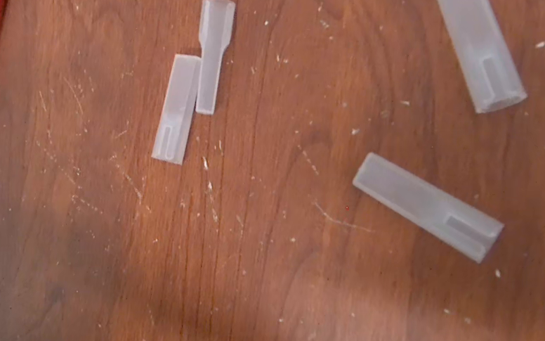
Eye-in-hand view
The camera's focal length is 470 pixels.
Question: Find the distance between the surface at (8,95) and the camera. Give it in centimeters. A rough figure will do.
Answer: 21 cm

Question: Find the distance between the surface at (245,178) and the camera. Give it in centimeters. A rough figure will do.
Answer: 18 cm

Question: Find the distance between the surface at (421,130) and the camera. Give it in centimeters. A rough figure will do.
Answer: 16 cm

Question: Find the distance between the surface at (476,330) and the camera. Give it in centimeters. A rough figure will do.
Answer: 16 cm

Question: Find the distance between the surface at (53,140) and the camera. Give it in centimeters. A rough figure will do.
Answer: 20 cm

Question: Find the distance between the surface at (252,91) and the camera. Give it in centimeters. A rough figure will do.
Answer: 18 cm

